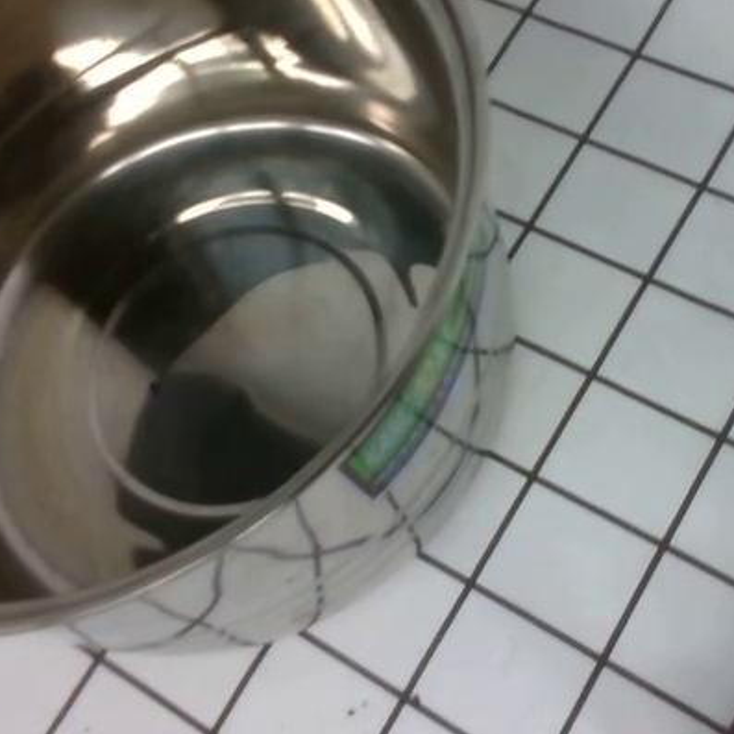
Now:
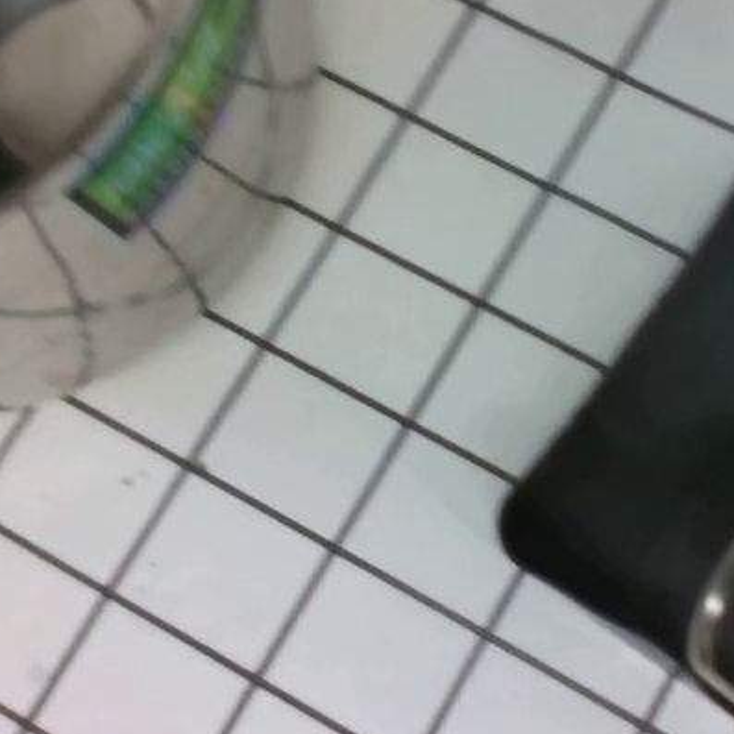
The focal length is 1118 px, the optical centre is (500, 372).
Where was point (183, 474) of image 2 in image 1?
[400, 705]
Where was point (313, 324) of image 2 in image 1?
[512, 563]
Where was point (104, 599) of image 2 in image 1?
out of view
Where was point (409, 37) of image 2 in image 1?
[591, 311]
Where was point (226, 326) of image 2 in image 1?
[438, 567]
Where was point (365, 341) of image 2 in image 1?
[559, 579]
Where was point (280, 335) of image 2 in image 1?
[483, 574]
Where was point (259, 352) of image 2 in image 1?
[467, 590]
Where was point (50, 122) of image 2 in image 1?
[290, 393]
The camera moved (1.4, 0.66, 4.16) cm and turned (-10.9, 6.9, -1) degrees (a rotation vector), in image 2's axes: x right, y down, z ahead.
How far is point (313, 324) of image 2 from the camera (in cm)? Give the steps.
In image 1: (512, 563)
Lens distortion: small
Without the rotation = (512, 563) rotated by (10.9, -6.9, 1) degrees = (376, 348)
Parallax in x = 376 - 313 = 63 px
Pixels from centre = 376 - 500 = -124 px
Depth = (focal length * move right - pixels from centre * move ahead) / parallax = (1118 * 1.4 - (-124) * 4.16) / 63 = (1565.2 - (-515.84)) / 63 = 2081.04 / 63 = 33.0 cm
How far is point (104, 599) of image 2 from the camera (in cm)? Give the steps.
In image 1: out of view, so can't triangulate
Estimated depth ~ 32.4 cm
